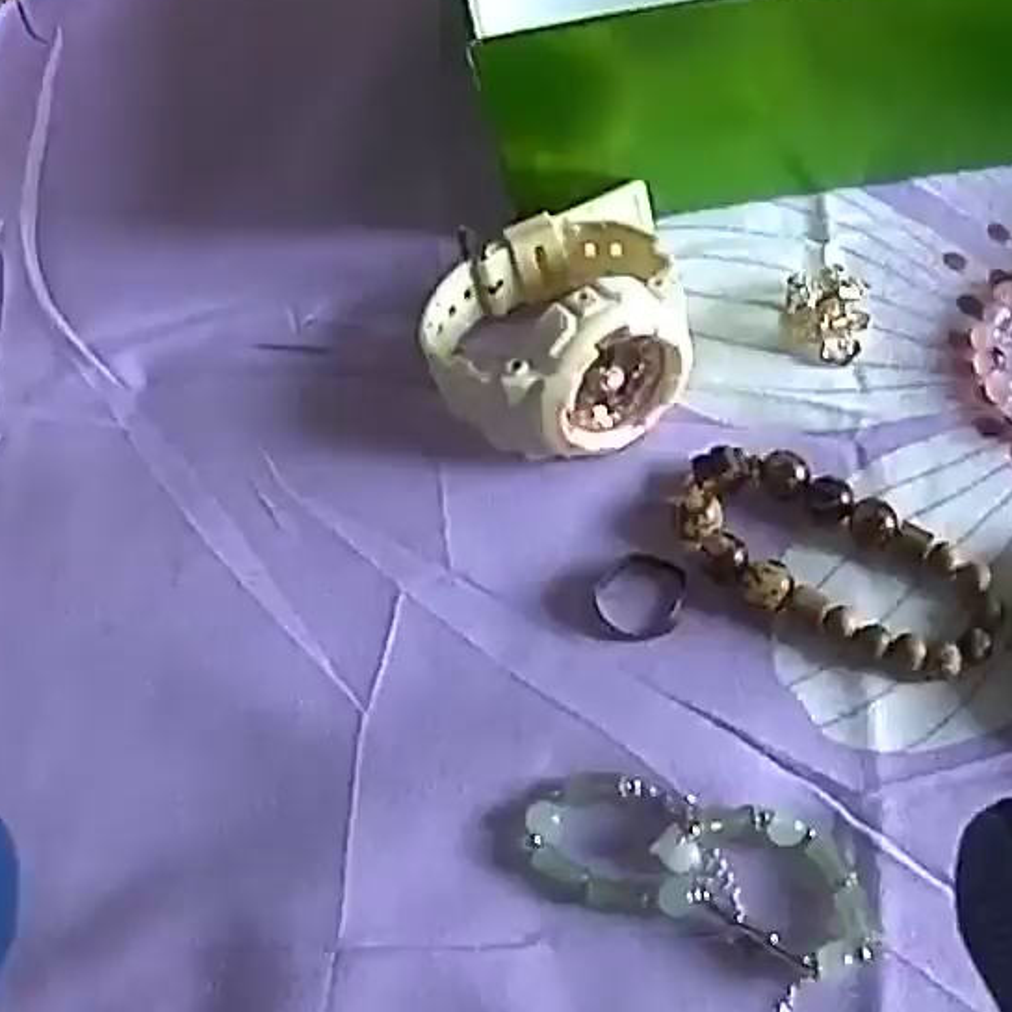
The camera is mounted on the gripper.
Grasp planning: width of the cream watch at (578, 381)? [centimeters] 5.9 cm
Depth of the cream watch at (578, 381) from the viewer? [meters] 0.248 m
